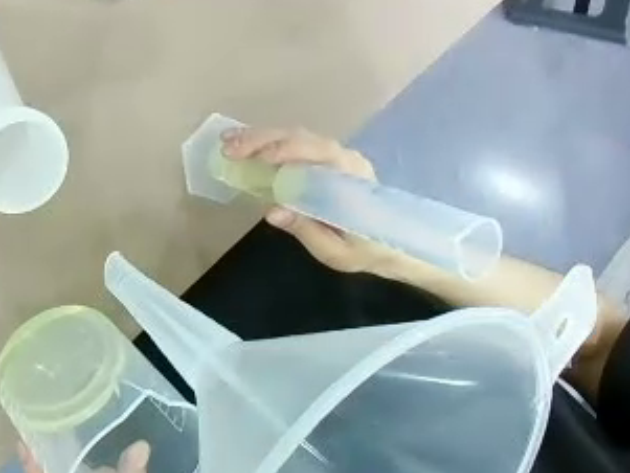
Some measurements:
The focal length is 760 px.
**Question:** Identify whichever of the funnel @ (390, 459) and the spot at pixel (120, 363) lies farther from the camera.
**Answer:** The spot at pixel (120, 363).

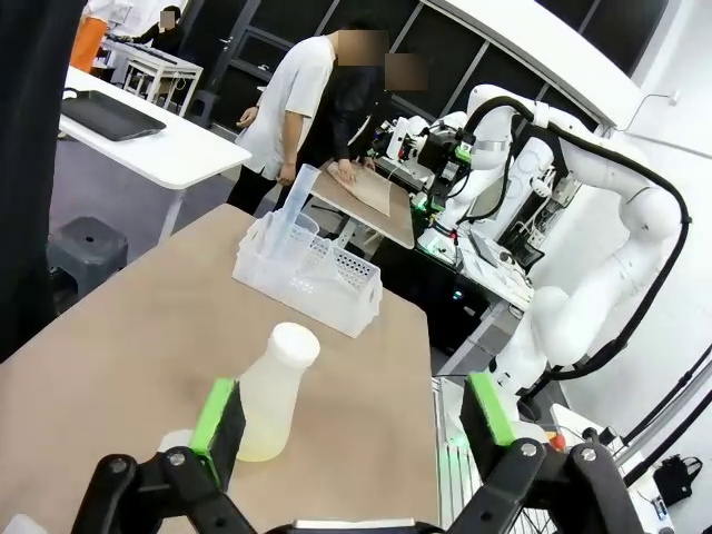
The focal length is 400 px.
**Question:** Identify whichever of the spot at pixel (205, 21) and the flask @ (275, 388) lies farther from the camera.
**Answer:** The spot at pixel (205, 21).

